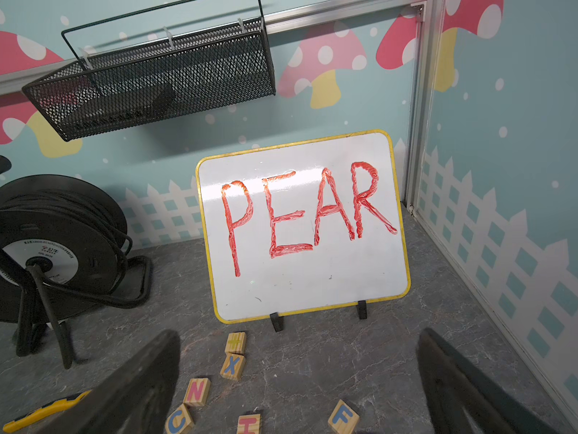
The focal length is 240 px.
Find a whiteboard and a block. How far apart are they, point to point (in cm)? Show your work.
Whiteboard: at (288, 273), depth ≈ 43.5 cm
Block: at (199, 384), depth ≈ 37.4 cm
Gap in the image plane ≈ 19.8 cm
Depth gap = 43.5 - 37.4 = 6.1 cm
Total distance = sqrt(gap in the image plane^2 + depth gap^2) = sqrt(19.8^2 + 6.1^2) = 20.7 cm
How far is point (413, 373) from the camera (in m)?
0.355
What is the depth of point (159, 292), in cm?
55.5
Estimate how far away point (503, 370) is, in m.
0.342
